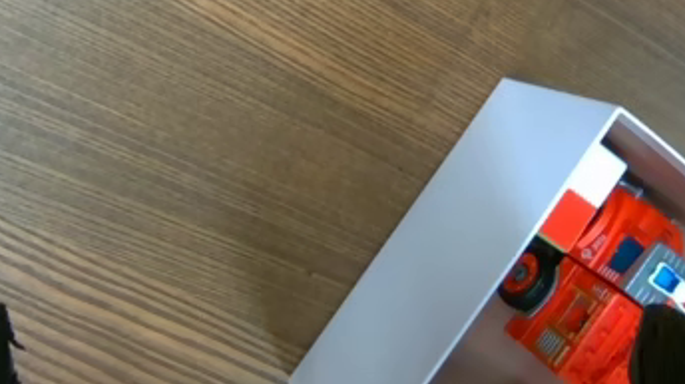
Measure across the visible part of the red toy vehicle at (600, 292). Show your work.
Physical span ≈ 8.9 cm
Endpoints: (550, 366), (658, 211)
Span in the image = √((658 - 550)² + (366 - 211)²) = 189 px
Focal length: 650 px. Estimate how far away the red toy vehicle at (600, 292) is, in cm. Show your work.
Distance from the camera = focal length · physical span / span in the image = 650 · 8.9 / 189 = 30.6 cm
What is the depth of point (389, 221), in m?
0.326
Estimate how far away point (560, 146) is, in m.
0.255
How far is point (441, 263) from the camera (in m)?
0.277
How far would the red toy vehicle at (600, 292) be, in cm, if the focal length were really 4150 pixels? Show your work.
Distance from the camera = focal length · physical span / span in the image = 4150 · 8.9 / 189 = 195.4 cm
